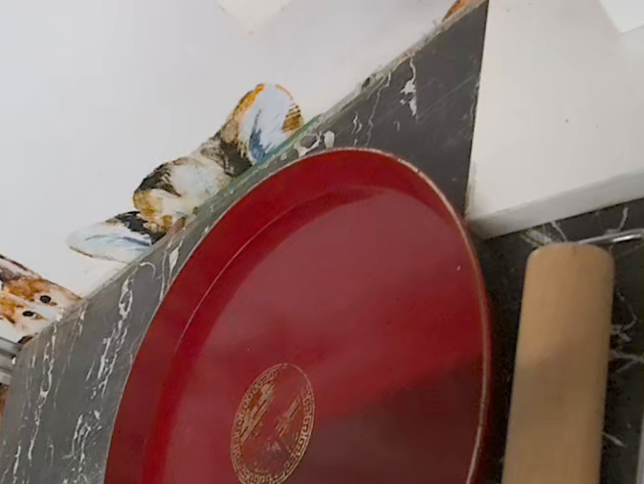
What's the depth of the wooden rolling pin at [556, 407] in this frame?
222 millimeters
Let me know the depth of the spot at pixel [315, 174].
402 millimeters
Guess how far the spot at pixel [325, 184] is from the lens.
403 millimeters
Does the gap between the lens and the spot at pixel [475, 138] exceed 200 millimeters?
yes
